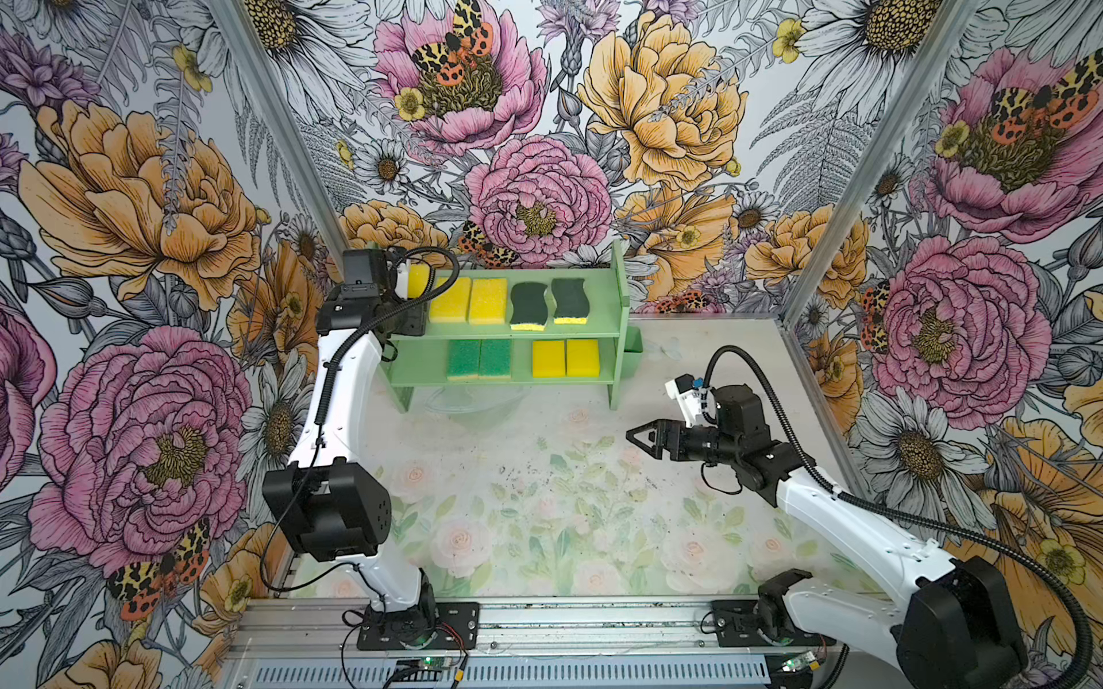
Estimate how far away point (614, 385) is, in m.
0.958
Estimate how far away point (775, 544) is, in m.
0.845
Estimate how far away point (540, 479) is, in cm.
93.0
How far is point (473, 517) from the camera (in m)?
0.878
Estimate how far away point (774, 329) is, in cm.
123.7
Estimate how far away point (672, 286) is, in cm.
121.9
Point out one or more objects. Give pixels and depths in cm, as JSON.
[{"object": "small yellow sponge", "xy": [548, 355], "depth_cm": 96.0}, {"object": "yellow sponge on shelf", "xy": [582, 355], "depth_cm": 96.2}, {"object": "dark green scrub sponge", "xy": [572, 308], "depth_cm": 84.6}, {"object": "black corrugated right cable", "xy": [709, 382], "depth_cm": 73.7}, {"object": "green metal shelf unit", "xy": [490, 328], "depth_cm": 83.4}]
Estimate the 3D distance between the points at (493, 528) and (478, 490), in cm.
9.2
